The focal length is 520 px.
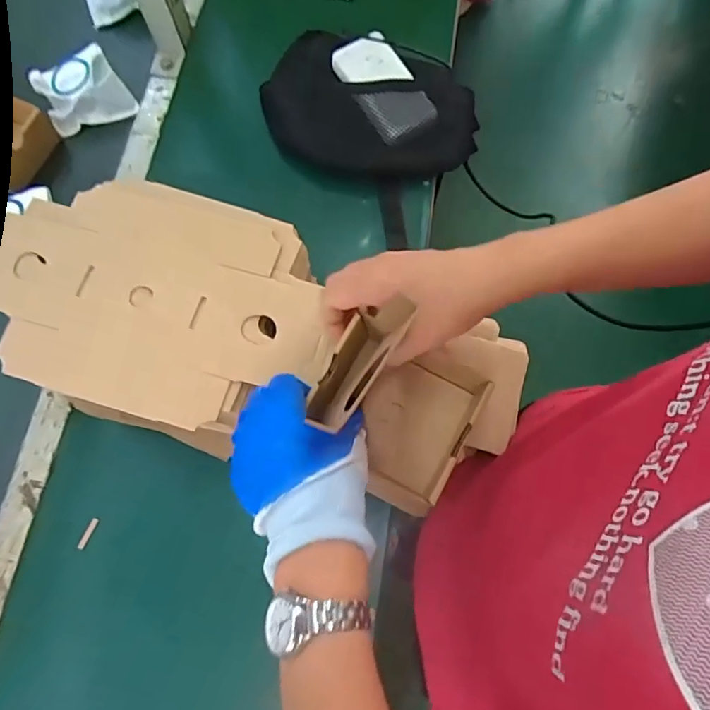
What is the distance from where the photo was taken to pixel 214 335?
431 millimetres

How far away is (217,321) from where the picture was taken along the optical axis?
436 mm

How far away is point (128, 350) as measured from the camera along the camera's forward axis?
42.8cm

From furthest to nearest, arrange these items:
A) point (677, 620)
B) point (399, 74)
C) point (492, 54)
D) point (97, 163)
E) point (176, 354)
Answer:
point (492, 54), point (97, 163), point (399, 74), point (176, 354), point (677, 620)

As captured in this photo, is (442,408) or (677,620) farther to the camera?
(442,408)

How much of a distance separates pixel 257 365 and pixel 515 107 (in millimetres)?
1527

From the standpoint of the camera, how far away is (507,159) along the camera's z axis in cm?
165.6

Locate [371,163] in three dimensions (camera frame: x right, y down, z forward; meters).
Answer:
(0.019, -0.225, 0.606)

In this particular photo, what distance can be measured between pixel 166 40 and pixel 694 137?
1.534 m

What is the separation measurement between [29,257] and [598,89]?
1.650 metres

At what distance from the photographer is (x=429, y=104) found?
0.615 meters

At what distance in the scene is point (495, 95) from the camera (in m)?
1.586

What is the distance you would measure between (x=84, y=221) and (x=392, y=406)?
1.073 ft

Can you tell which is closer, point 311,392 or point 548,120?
point 311,392

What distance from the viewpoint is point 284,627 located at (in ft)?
0.873

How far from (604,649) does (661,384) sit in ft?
0.426

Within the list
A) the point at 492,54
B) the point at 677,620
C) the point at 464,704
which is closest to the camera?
the point at 677,620

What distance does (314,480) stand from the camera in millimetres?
293

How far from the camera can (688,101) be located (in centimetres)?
148.7

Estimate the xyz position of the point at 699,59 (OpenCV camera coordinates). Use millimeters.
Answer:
(952, -816, 1423)

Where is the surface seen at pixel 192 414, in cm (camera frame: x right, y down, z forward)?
(-13.0, 4.8, 41.2)

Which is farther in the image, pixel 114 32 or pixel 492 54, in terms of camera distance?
pixel 492 54

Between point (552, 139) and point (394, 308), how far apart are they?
1.560 m
